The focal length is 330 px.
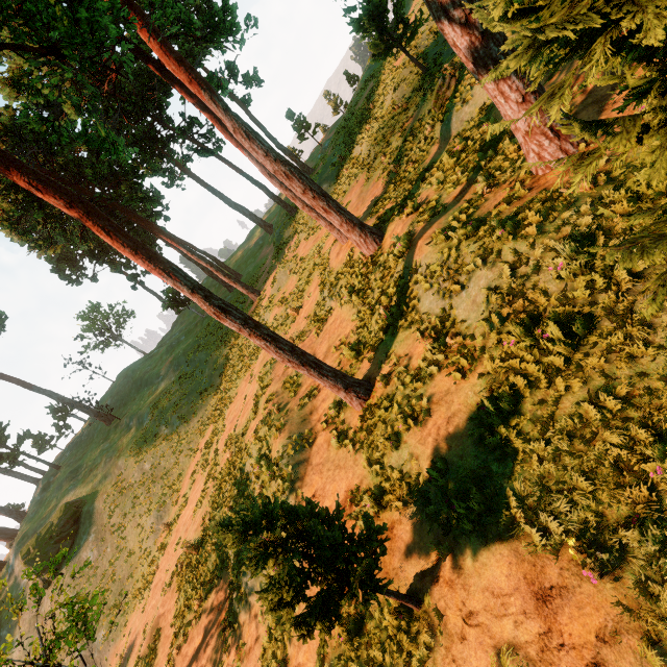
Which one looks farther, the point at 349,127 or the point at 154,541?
the point at 349,127

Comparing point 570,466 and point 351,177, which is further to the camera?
point 351,177

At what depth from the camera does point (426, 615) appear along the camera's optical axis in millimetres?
5328

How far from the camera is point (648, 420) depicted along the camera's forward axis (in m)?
4.20

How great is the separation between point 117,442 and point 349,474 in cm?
3718

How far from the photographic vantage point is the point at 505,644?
13.7 feet

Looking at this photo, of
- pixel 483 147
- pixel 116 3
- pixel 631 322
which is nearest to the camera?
pixel 631 322

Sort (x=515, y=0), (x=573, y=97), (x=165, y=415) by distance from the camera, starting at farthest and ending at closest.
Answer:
(x=165, y=415)
(x=573, y=97)
(x=515, y=0)

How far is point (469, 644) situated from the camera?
460 centimetres

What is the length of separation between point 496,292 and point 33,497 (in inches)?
2544

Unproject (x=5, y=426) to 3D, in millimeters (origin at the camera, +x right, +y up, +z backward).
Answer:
(-40725, -11590, -41438)

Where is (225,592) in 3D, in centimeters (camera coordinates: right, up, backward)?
(-422, -1013, -1304)

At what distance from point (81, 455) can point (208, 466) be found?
31.1 meters

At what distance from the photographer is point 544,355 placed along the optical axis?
5387 millimetres

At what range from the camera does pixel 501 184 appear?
856 centimetres

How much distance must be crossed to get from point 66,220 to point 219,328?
15.2 m

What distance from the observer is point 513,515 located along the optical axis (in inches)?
191

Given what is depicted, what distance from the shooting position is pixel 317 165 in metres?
33.5

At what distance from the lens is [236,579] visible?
11344mm

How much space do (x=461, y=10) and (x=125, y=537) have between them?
119ft

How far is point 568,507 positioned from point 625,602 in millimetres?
995

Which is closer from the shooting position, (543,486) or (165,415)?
(543,486)

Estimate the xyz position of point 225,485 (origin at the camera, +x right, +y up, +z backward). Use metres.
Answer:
(-5.41, -7.61, -16.73)
